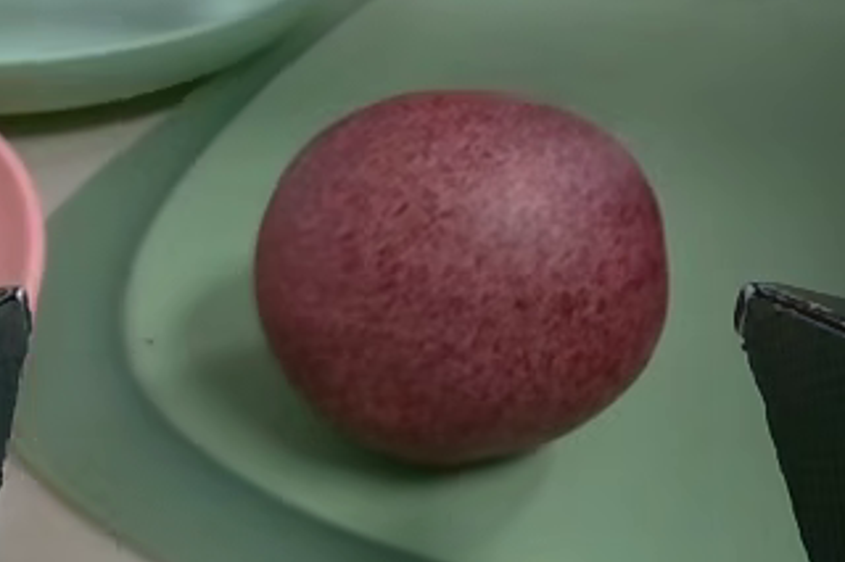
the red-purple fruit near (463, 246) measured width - 0.061 metres.
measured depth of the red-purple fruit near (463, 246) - 0.143 metres.
